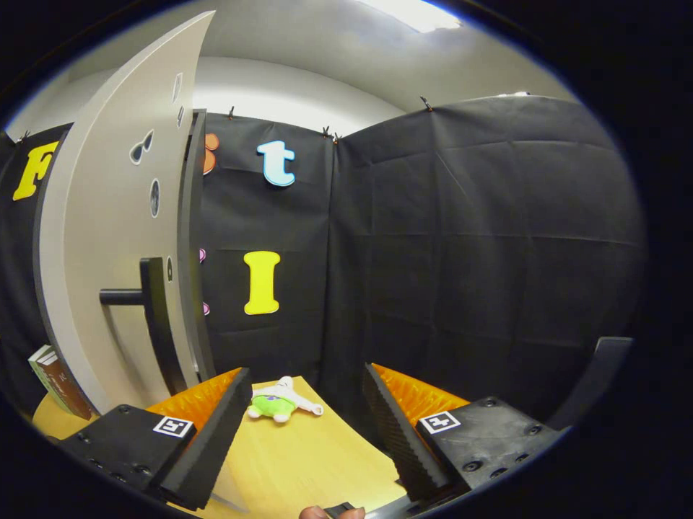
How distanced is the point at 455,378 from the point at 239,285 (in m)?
1.022

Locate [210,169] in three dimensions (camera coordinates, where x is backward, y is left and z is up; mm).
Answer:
(-893, 608, 493)

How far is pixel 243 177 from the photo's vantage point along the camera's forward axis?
0.996 meters

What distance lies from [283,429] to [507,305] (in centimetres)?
82.1

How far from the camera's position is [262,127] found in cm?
102.3

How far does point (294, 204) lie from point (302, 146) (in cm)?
40.0

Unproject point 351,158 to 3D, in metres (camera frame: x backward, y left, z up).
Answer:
(-1.127, -0.042, 0.596)

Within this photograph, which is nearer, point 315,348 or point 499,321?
point 499,321

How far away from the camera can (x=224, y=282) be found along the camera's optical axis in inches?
37.84

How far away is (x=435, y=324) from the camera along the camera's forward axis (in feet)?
2.621

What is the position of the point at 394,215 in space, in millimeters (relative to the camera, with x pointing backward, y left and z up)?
(-951, -202, 209)

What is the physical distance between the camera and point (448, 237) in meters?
0.780

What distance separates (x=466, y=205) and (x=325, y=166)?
2.722 ft

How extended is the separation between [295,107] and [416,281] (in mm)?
1323

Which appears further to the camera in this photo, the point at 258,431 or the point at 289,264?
the point at 289,264

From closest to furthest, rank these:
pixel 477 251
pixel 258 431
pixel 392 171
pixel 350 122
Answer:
1. pixel 258 431
2. pixel 477 251
3. pixel 392 171
4. pixel 350 122

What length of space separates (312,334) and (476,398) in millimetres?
912

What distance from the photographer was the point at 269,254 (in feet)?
3.539

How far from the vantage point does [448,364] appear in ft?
2.420

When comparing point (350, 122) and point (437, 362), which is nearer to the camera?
point (437, 362)

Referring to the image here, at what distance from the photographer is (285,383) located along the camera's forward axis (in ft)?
2.576

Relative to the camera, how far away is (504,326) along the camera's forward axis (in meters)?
0.620

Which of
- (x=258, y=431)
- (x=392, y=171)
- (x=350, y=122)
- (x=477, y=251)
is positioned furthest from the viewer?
(x=350, y=122)
